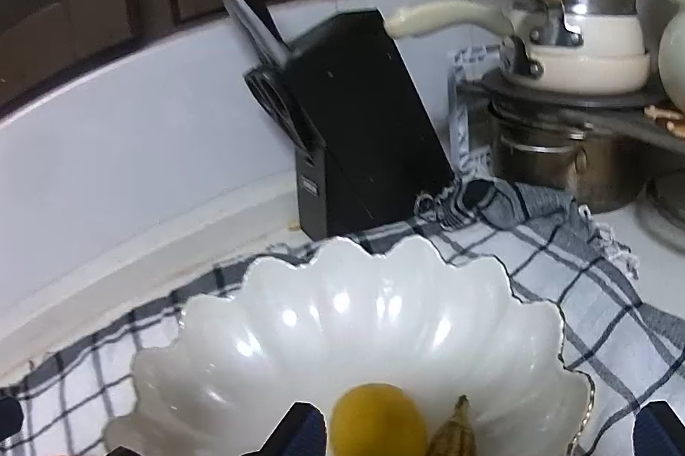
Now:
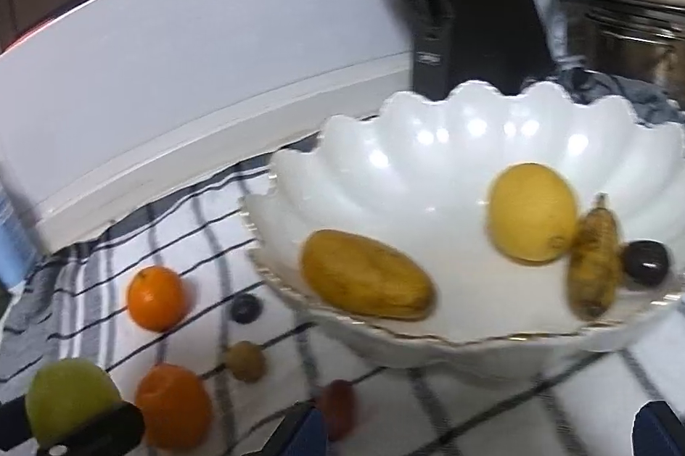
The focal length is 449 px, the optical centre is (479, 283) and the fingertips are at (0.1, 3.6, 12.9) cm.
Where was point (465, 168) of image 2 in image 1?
[333, 352]
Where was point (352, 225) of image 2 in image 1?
[220, 424]
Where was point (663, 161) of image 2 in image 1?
[532, 356]
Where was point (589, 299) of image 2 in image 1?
out of view
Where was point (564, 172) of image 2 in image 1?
[421, 374]
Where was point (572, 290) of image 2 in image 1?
out of view
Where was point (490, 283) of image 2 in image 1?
out of view
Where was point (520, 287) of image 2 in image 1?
out of view
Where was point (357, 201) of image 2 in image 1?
[225, 394]
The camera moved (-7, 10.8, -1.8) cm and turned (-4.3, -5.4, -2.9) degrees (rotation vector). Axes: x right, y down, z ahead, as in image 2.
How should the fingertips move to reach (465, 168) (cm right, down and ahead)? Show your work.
Same point in image 1: (333, 352)
Lens distortion: small
Without the rotation = (333, 352) rotated by (4.3, 5.4, 2.9) degrees = (377, 310)
Disparity in y = 310 - 168 = 142 px
Pixels from centre = 310 - 283 = 27 px
Depth = (focal length × move down - pixels from centre × move ahead) / disparity = (449 × 10.8 - 27 × (-1.8)) / 142 = (4849.2 - (-48.6)) / 142 = 4897.8 / 142 = 34.5 cm
Right of the camera ≈ -1.1 cm
Down from the camera ≈ -9.0 cm
Offset = (right, down, depth) - fingertips = (-1.1, -9.0, 34.5) - (0.1, 3.6, 12.9) = (-1.2, -12.6, 21.6) cm
Would the fingertips close on that exact spot? no
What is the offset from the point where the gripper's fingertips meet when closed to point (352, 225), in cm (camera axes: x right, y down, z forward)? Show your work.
Same point in image 1: (220, 424)
Lens distortion: too large to triangulate
Estimated depth ≈ 30.4 cm
Right of the camera ≈ -8.9 cm
Down from the camera ≈ -4.0 cm
Offset = (right, down, depth) - fingertips = (-8.9, -4.0, 30.4) - (0.1, 3.6, 12.9) = (-9.0, -7.6, 17.5) cm
Would the fingertips close on that exact spot? no
